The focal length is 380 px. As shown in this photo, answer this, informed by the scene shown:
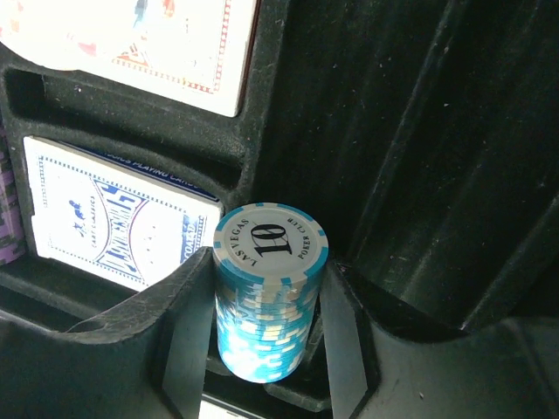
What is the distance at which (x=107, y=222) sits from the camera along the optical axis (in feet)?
0.54

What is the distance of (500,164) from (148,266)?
0.15m

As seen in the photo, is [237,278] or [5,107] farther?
[5,107]

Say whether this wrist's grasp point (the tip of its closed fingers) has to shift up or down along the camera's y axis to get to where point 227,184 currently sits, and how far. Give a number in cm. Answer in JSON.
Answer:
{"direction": "up", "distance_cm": 2.8}

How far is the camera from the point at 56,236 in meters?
0.18

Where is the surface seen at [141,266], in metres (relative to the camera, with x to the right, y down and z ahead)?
(-0.064, 0.027, 0.175)

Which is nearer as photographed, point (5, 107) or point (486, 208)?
point (486, 208)

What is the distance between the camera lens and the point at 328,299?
0.387ft

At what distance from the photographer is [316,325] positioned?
16.3cm

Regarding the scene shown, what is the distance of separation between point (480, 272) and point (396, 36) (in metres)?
0.08

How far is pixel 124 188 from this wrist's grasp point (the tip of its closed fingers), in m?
0.06

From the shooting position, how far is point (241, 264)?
0.12 meters

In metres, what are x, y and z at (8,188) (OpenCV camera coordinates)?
(-0.124, -0.010, 0.170)

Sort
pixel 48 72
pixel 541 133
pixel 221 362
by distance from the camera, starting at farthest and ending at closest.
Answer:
pixel 221 362 → pixel 48 72 → pixel 541 133

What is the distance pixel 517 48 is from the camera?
104 millimetres

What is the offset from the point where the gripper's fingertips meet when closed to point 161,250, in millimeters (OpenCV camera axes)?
(-47, 0, 17)

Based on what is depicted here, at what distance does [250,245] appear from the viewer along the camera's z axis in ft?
0.42

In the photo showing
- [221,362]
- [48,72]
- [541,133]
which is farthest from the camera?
[221,362]

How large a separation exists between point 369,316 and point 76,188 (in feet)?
0.45

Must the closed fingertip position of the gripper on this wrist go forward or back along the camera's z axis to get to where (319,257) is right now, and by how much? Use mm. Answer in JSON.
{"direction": "back", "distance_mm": 22}

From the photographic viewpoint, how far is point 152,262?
17.2 centimetres

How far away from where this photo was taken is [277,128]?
0.13 meters

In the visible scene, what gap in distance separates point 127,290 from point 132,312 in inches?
4.46

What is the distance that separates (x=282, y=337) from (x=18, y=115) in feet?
0.45

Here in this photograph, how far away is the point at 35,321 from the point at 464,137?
0.663 ft

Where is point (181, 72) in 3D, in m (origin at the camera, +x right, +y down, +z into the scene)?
(-0.032, -0.044, 0.122)
